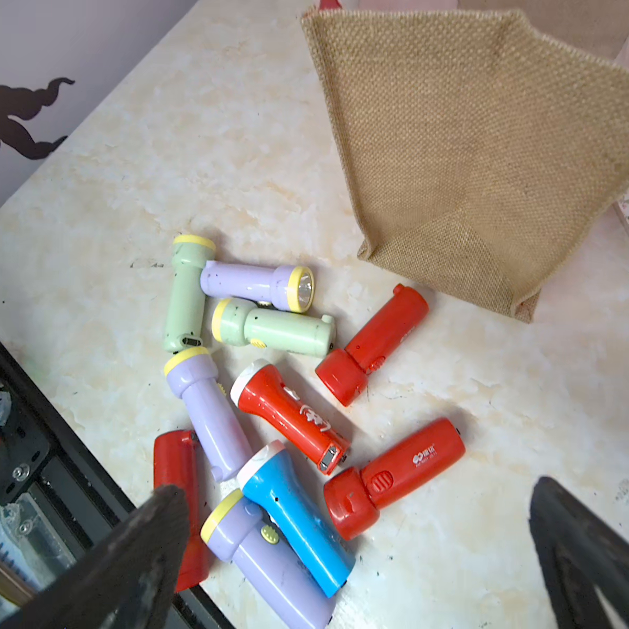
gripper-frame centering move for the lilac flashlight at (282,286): left 0.079 m, down 0.057 m
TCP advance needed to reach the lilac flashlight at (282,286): 0.260 m
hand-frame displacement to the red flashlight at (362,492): right 0.002 m, down 0.168 m, forward 0.129 m
